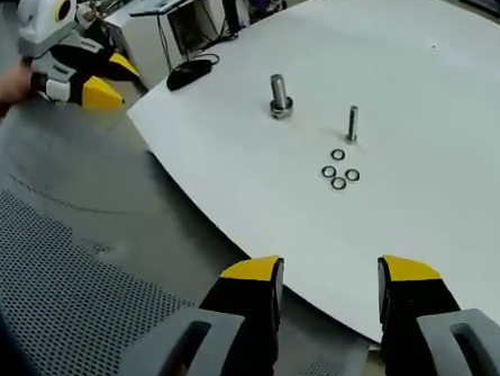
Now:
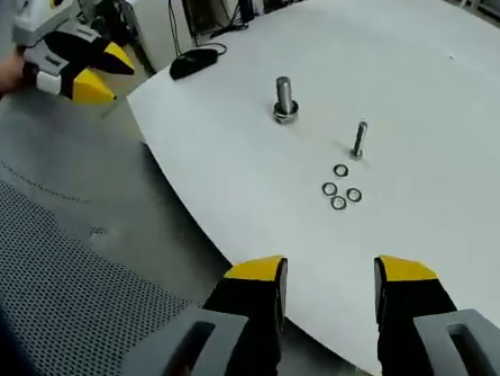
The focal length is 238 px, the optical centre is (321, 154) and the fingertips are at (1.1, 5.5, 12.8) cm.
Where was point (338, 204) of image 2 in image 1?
[338, 184]
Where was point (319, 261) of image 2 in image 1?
[323, 240]
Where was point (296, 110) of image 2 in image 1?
[291, 105]
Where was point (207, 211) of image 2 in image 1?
[214, 206]
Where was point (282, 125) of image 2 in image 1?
[279, 120]
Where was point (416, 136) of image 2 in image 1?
[406, 119]
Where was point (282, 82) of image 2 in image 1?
[276, 79]
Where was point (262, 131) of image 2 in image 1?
[258, 128]
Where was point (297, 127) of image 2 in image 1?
[293, 121]
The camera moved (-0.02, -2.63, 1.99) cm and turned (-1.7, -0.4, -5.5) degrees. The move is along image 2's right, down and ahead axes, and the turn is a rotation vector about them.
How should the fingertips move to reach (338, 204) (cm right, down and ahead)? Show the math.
Match in image 1: (338, 184)
Lens distortion: small
Without the rotation = (338, 184) rotated by (1.7, 0.4, 5.5) degrees = (337, 178)
Disparity in y = 178 - 204 = -26 px
Pixels from centre = 178 - 154 = 24 px
Depth = (focal length * move down - pixels from centre * move ahead) / disparity = (238 * (-2.63) - 24 * 1.99) / (-26) = (-625.94 - 47.76) / (-26) = -673.7 / (-26) = 25.9 cm
Right of the camera = (x - centre x) * depth / focal length = (338 - 321) * 25.9 / 238 = 1.8 cm
Down from the camera = (y - centre y) * depth / focal length = (204 - 154) * 25.9 / 238 = 5.4 cm
Offset = (right, down, depth) - fingertips = (1.8, 5.4, 25.9) - (1.1, 5.5, 12.8) = (0.7, -0.1, 13.1) cm
Between the fingers? no
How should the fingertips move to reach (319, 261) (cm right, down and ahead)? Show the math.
Match in image 1: (323, 240)
Lens distortion: too large to triangulate
Estimated depth: about 22.7 cm
Right of the camera: about -0.2 cm
Down from the camera: about 11.0 cm
Offset = (right, down, depth) - fingertips = (-0.2, 11.0, 22.7) - (1.1, 5.5, 12.8) = (-1.3, 5.5, 9.9) cm
Between the fingers? no
